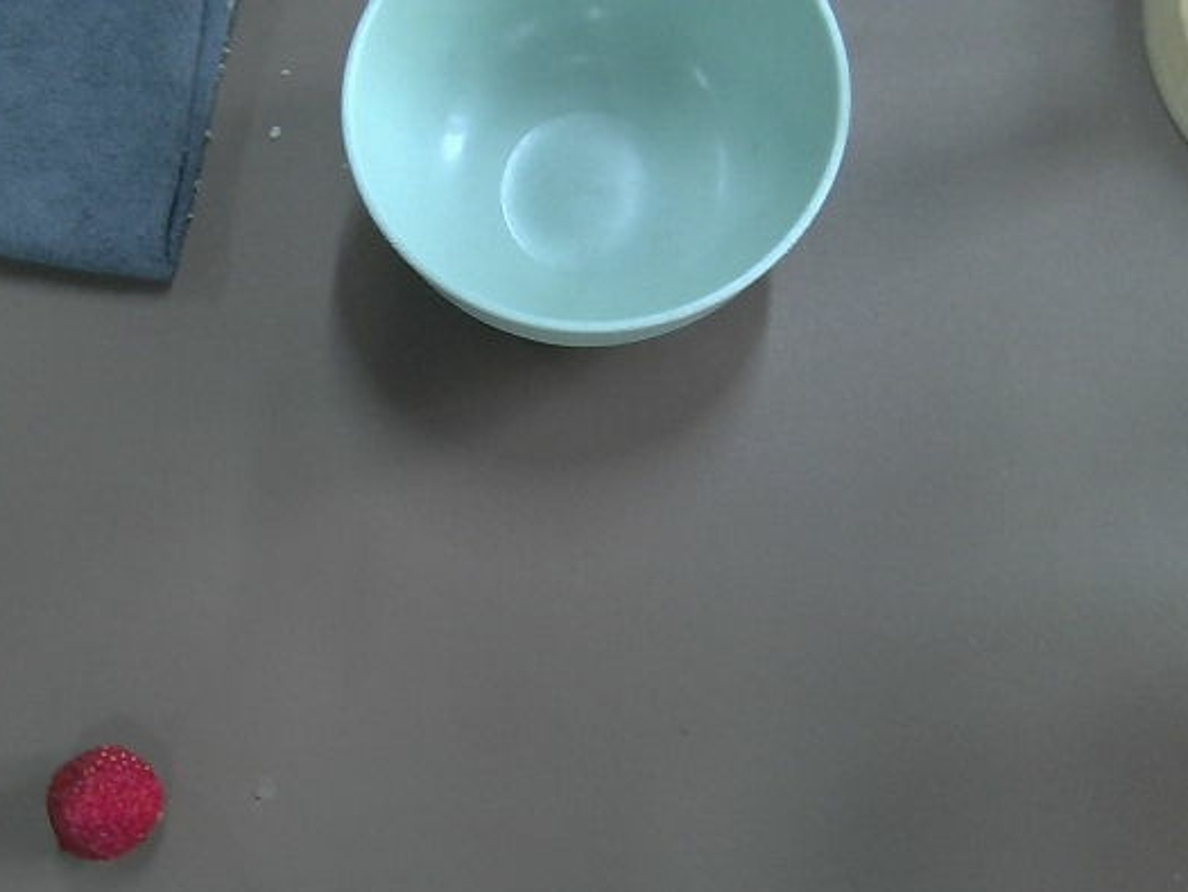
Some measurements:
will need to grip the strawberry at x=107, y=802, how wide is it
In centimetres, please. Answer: about 3.1 cm
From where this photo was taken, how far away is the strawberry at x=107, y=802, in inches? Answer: about 11.2 in
